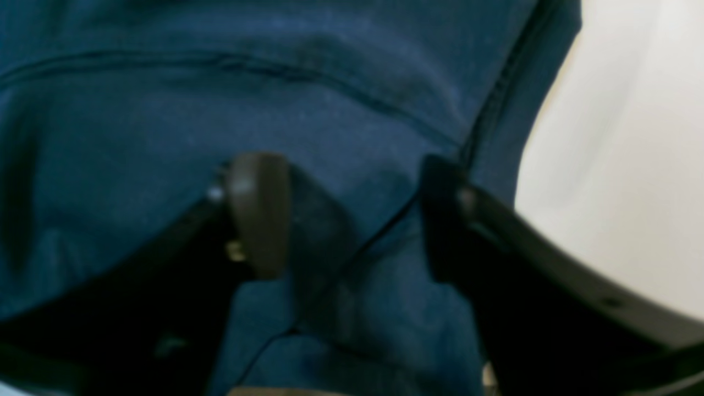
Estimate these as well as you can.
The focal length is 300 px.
<question>What distance is pixel (693, 108) from the camera at (m)?</question>
<answer>0.156 m</answer>
<question>Figure out whether pixel (611, 192) or pixel (261, 343) is nearer the camera.</question>
<answer>pixel (261, 343)</answer>
<question>Give me the range from the camera to pixel (287, 271). Measure in m.</question>
<answer>0.113 m</answer>
<question>how far away is pixel (88, 232) from the camera in this shot
Measure in m.</question>
<answer>0.103 m</answer>
<question>What's the depth of pixel (370, 334) in this frame (m)?</question>
<answer>0.115 m</answer>
<question>Quick check: how far is pixel (261, 343) from pixel (88, 232) (m)?</question>
<answer>0.072 m</answer>
<question>In this picture, how far from the camera is pixel (279, 280) (m)?</question>
<answer>0.113 m</answer>
